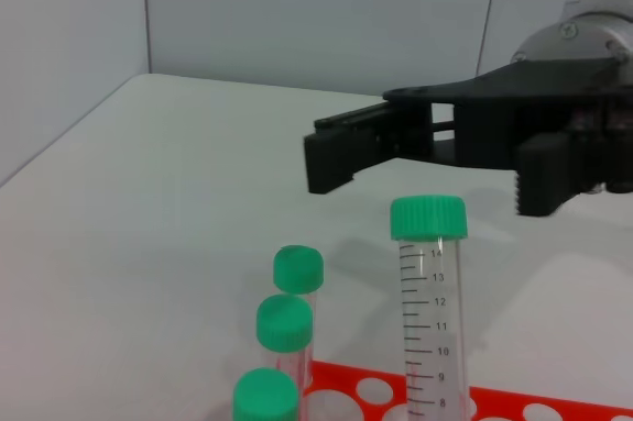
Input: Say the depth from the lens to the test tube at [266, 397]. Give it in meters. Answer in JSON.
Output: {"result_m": 0.212}
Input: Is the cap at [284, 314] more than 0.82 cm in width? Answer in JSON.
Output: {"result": true}
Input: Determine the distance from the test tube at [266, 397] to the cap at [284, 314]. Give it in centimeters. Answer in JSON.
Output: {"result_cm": 4.0}
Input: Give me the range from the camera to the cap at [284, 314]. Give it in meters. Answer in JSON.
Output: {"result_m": 0.247}
